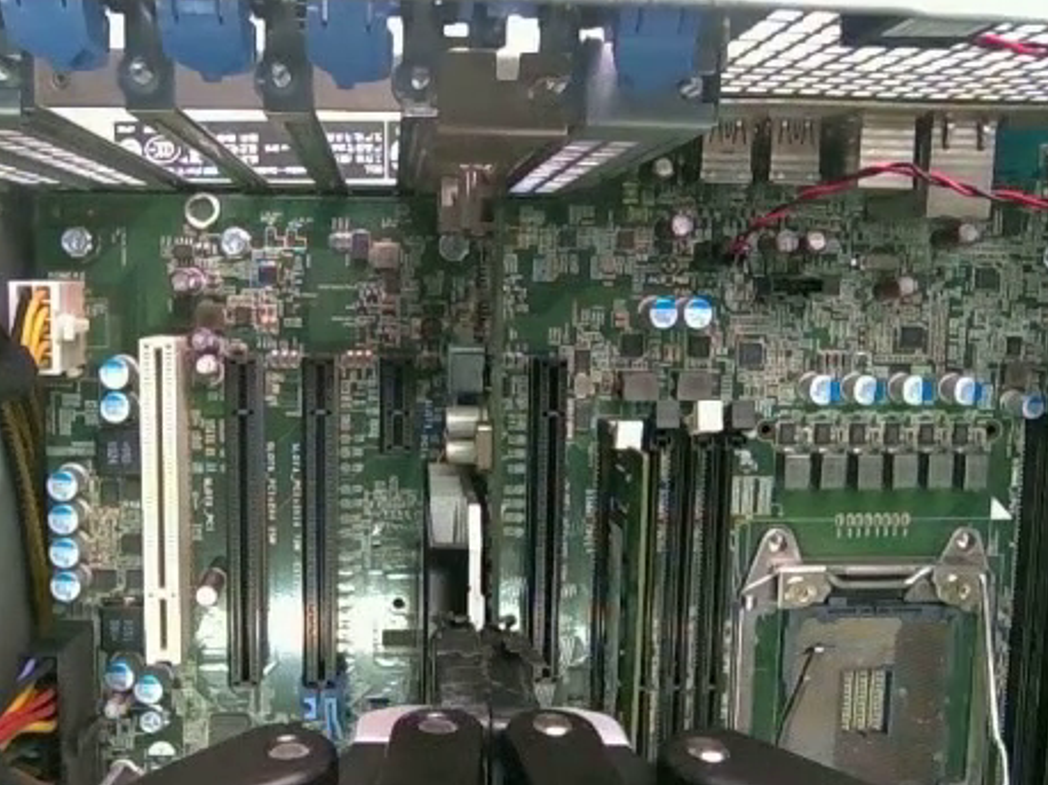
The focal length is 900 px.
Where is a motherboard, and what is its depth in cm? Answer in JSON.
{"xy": [708, 449], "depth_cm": 24.8}
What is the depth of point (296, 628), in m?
0.249
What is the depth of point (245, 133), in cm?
15.8
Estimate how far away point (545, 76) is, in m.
0.132
